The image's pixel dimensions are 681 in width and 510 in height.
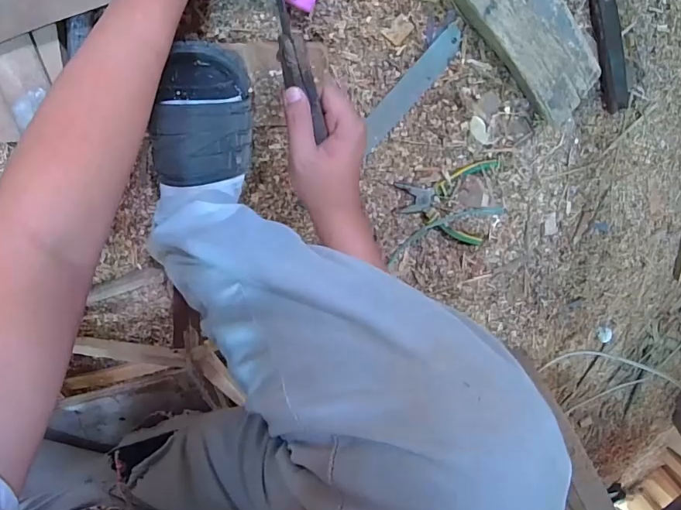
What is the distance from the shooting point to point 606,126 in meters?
0.673

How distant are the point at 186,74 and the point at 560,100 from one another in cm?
47.2

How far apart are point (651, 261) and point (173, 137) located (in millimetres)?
964

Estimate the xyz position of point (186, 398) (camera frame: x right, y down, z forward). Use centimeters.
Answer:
(-16.0, 16.1, 48.4)

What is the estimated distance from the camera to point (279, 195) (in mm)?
600

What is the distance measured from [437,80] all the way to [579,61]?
8.08 inches

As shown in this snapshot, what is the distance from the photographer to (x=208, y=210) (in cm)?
44.2

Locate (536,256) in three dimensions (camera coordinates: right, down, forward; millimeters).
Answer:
(332, 11, 753)

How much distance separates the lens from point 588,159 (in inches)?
27.63

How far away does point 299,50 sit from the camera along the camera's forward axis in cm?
38.6

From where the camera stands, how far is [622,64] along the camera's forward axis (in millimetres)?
576

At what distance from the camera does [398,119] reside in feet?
1.953

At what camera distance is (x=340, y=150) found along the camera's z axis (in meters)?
0.412

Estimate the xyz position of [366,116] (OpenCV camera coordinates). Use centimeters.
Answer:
(3.6, -16.9, 57.4)

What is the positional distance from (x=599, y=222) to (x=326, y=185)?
601 mm

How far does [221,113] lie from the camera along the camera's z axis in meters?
0.445
